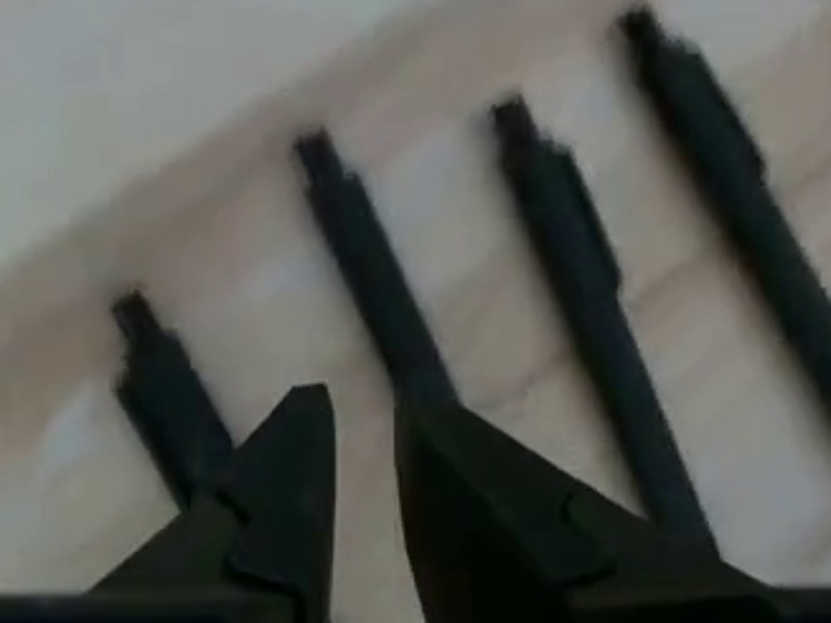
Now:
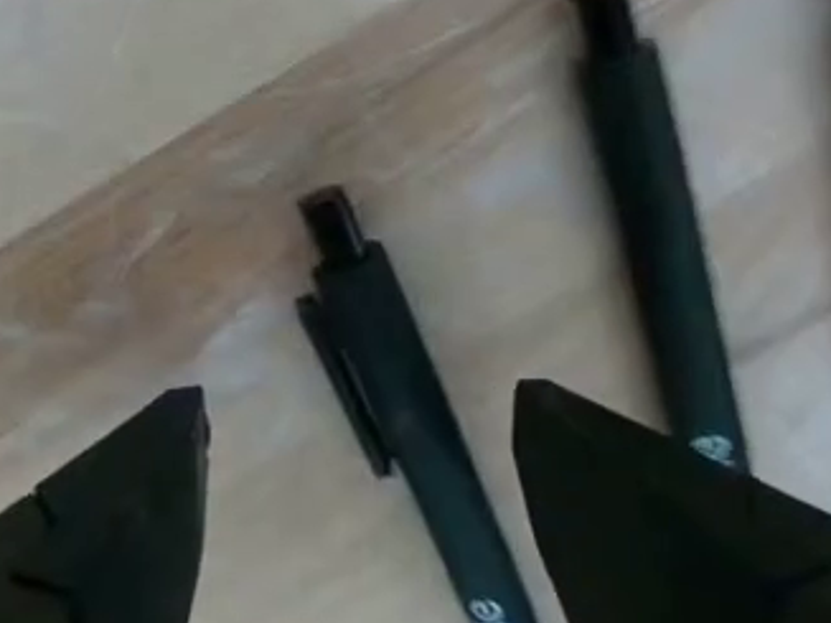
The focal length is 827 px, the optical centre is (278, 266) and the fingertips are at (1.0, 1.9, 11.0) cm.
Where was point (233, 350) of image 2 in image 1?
[68, 430]
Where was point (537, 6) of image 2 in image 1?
[274, 157]
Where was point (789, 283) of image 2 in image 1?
[507, 350]
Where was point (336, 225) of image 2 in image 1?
[139, 318]
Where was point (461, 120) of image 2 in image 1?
[228, 239]
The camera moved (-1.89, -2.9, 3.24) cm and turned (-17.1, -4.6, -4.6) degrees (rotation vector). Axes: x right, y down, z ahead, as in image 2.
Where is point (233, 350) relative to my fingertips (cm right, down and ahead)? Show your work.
In image 1: (68, 430)
Lens distortion: small
Without the rotation = (68, 430) rotated by (17.1, 4.6, 4.6) degrees = (137, 166)
Shift in y = 166 - 350 = -184 px
Pixels from centre = 166 - 266 = -100 px
Depth = (focal length * move down - pixels from centre * move ahead) / shift = (827 * (-2.9) - (-100) * 3.24) / (-184) = (-2398.3 - (-324)) / (-184) = -2074.3 / (-184) = 11.3 cm
Right of the camera = (x - centre x) * depth / focal length = (233 - 278) * 11.3 / 827 = -0.6 cm
Down from the camera = (y - centre y) * depth / focal length = (350 - 266) * 11.3 / 827 = 1.1 cm
From the fingertips = (right, down, depth) - fingertips = (-0.6, 1.1, 11.3) - (1.0, 1.9, 11.0) = (-1.6, -0.8, 0.3) cm
Between the fingers? maybe
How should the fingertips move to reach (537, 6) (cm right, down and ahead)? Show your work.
In image 1: (274, 157)
Lens distortion: small
Without the rotation = (274, 157) rotated by (17.1, 4.6, 4.6) degrees = (364, -111)
Shift in x = 364 - 537 = -173 px
Pixels from centre = 364 - 278 = 86 px
Depth = (focal length * move right - pixels from centre * move ahead) / shift = (827 * (-1.89) - 86 * 3.24) / (-173) = (-1563.03 - 278.64) / (-173) = -1841.67 / (-173) = 10.6 cm
Right of the camera = (x - centre x) * depth / focal length = (537 - 278) * 10.6 / 827 = 3.3 cm
Down from the camera = (y - centre y) * depth / focal length = (6 - 266) * 10.6 / 827 = -3.3 cm
From the fingertips = (right, down, depth) - fingertips = (3.3, -3.3, 10.6) - (1.0, 1.9, 11.0) = (2.3, -5.2, -0.4) cm
Between the fingers? no
